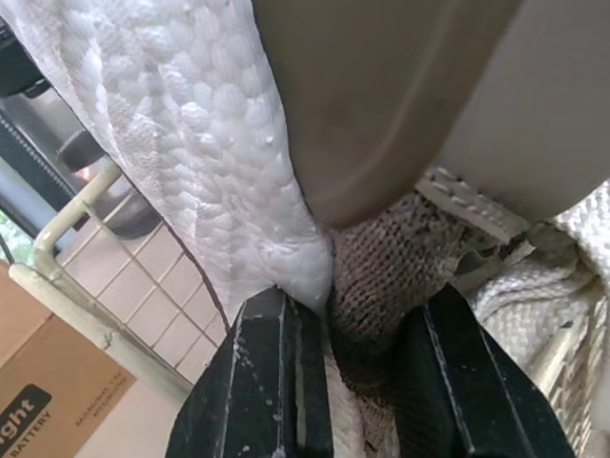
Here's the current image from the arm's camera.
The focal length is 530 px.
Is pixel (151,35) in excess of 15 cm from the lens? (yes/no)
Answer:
No
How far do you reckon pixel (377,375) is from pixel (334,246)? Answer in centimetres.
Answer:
2.4
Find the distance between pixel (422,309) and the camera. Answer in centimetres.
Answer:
7.2
